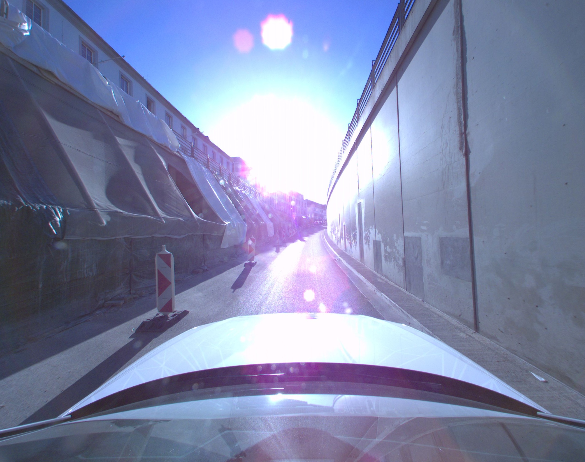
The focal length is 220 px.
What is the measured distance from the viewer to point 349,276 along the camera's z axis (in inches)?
278

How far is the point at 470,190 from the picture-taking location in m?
2.96

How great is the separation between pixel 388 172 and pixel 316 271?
407 centimetres

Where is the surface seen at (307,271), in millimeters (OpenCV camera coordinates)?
(396, 1515, 7976)

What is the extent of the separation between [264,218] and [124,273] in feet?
55.4

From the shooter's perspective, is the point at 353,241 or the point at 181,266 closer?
the point at 181,266

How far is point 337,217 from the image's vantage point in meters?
15.9

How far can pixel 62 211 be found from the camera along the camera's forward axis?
12.0 ft

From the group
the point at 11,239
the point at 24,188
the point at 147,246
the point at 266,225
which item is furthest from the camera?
the point at 266,225

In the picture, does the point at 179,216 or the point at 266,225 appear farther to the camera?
the point at 266,225

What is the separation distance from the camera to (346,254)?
1164 centimetres

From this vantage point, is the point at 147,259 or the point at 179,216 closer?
the point at 147,259

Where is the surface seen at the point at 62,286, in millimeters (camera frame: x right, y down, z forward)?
(-4028, 969, 3768)

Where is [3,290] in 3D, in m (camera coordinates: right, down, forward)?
(-4.03, 0.82, 3.01)

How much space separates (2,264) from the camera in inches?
117

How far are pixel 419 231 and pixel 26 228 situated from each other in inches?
254

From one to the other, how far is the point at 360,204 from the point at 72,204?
27.0ft

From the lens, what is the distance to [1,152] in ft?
11.2

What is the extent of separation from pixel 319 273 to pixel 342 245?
6.98 metres

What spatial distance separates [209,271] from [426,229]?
287 inches

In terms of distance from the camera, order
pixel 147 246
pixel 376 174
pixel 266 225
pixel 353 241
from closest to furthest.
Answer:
1. pixel 147 246
2. pixel 376 174
3. pixel 353 241
4. pixel 266 225

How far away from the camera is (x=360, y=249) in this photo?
356 inches

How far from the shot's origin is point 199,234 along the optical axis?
8.41m
